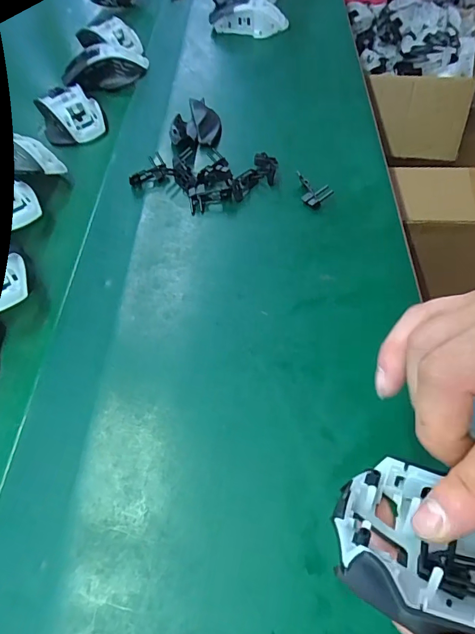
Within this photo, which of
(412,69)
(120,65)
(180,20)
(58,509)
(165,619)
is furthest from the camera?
(412,69)

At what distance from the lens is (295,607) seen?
9.18 inches

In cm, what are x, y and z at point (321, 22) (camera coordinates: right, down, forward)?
(11.1, -39.1, 56.3)

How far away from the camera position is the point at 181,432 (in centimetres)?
29.3

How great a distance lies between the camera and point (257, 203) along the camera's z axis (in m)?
0.42

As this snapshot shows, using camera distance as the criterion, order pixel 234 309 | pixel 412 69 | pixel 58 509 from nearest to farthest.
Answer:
pixel 58 509, pixel 234 309, pixel 412 69

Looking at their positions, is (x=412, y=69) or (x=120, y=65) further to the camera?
(x=412, y=69)

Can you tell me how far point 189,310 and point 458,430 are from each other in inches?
8.94

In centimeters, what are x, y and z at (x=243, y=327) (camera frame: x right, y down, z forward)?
(0.4, 0.8, 33.8)

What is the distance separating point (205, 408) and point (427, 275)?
0.44 meters

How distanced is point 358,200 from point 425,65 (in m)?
0.85

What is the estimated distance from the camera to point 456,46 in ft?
3.46

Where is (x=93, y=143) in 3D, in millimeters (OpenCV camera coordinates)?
(-170, -204, 499)

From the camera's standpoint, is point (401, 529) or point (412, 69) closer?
point (401, 529)

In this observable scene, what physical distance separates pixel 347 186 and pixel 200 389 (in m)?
0.26

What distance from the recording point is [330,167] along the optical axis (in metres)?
0.44

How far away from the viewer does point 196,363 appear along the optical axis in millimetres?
323

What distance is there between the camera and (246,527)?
256 millimetres

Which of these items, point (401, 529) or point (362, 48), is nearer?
point (401, 529)

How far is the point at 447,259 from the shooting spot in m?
0.59

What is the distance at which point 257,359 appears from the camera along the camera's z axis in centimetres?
32.2

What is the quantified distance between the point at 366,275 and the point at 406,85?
960mm

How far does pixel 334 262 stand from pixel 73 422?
0.25 metres
